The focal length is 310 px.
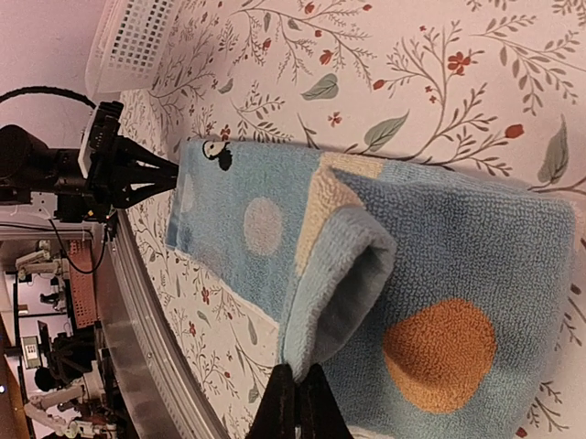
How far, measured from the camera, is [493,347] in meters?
0.102

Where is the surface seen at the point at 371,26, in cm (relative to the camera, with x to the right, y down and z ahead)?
(5.0, -12.3, 17.3)

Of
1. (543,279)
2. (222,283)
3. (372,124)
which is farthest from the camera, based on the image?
(222,283)

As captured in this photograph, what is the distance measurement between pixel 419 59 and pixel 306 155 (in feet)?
0.309

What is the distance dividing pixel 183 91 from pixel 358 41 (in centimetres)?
26.9

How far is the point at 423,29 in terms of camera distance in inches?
5.82

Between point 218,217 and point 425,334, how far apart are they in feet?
0.687

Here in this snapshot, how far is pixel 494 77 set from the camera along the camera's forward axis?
0.401 ft

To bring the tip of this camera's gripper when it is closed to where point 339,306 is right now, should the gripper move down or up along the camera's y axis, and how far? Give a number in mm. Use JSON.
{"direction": "up", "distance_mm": 21}

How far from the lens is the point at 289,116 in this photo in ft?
0.740

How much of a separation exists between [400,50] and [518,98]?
0.247 feet

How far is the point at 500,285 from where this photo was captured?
103mm

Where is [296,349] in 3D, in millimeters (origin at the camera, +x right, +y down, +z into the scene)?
(1, 39, 87)

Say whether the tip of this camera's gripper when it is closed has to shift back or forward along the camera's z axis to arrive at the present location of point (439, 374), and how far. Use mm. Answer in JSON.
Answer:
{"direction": "forward", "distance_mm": 21}

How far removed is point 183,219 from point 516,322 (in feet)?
1.034

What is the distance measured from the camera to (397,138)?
164 millimetres

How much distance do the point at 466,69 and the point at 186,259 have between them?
1.081 ft

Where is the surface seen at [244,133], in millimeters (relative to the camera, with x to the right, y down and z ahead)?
(-44, -74, 266)

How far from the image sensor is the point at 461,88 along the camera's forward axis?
13.6 cm

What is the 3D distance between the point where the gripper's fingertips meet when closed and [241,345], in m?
0.195

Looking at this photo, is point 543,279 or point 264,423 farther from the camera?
point 543,279

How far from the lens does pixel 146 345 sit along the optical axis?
18.65 inches

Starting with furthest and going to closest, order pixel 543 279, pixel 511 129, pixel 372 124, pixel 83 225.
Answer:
pixel 83 225 > pixel 372 124 > pixel 511 129 > pixel 543 279

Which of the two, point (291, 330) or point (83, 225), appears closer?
point (291, 330)

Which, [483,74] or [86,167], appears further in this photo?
[86,167]

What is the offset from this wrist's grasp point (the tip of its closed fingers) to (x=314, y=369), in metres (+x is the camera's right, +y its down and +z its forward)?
(0.005, -0.007, -0.008)

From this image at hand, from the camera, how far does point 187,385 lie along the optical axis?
14.70 inches
